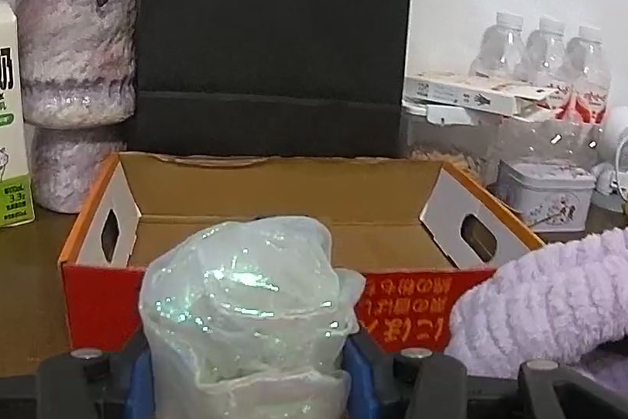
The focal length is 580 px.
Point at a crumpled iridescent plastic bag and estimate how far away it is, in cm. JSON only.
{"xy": [248, 335], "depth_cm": 11.1}
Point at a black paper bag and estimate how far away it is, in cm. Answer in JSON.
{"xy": [275, 27], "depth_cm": 52.3}
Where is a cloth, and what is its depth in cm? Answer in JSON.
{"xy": [589, 298], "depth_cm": 14.3}
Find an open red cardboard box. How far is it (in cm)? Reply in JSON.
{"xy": [101, 281], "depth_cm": 32.6}
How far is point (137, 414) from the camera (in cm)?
10.2
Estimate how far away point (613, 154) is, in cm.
63.5
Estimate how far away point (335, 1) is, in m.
0.513
